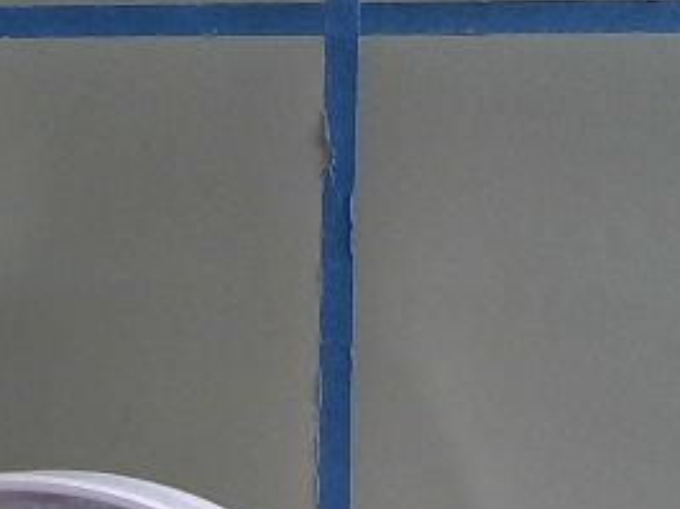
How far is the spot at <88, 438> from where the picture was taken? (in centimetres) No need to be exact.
37 cm
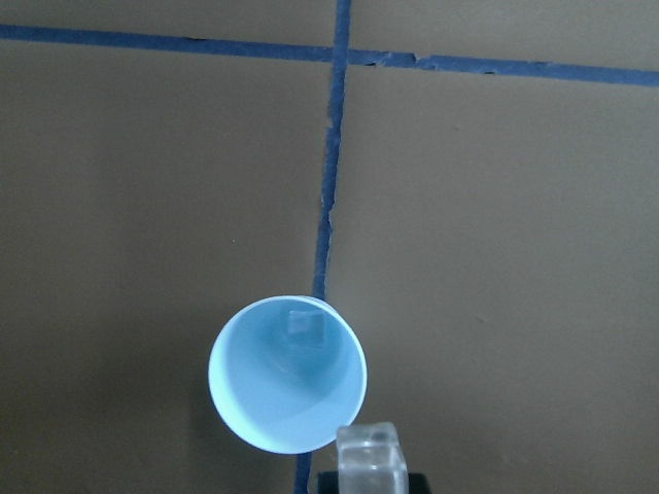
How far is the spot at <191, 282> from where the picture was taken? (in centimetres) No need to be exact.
32 cm
